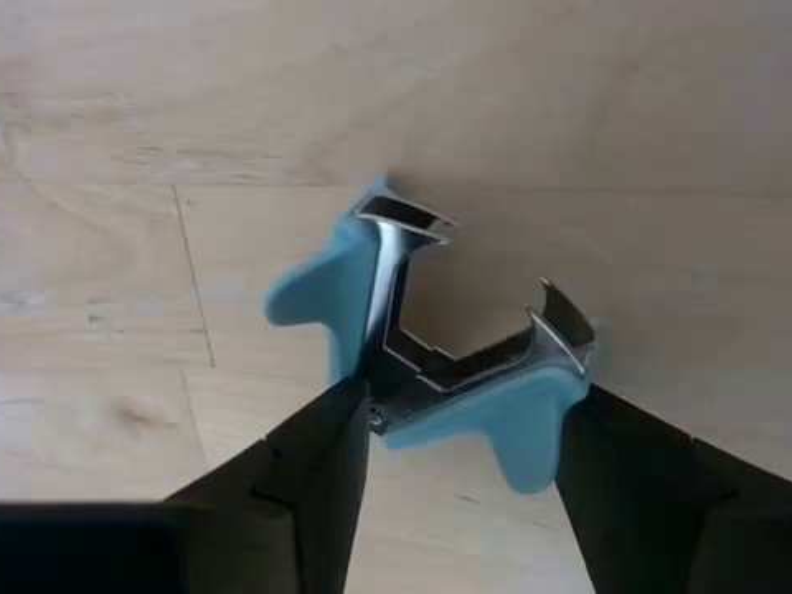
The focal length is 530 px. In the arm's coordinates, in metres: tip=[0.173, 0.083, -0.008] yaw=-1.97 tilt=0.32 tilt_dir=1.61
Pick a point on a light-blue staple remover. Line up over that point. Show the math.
Light-blue staple remover: pixel (434, 353)
Going straight down, the gripper lands at: (453, 390)
Error right in the image ≈ -0.004 m
Error up in the image ≈ 0.010 m
Image right, in the arm's axes = (cos(yaw), sin(yaw)) = (cos(-1.97), sin(-1.97)) = (-0.389, -0.921)
Image up, in the arm's axes = (-sin(yaw), cos(yaw)) = (0.921, -0.389)
Move = error right × image right + error up × image up = -0.004 × (-0.389, -0.921) + 0.010 × (0.921, -0.389) = (0.011, 0.000) m
New position = tip + move = (0.173, 0.083) + (0.011, 0.000) = (0.184, 0.083) m
Length of the move = √(0.011² + 0.000²) = 0.011 m
Lined up already (within 0.02 m)? 0.011 < 0.02, so yes
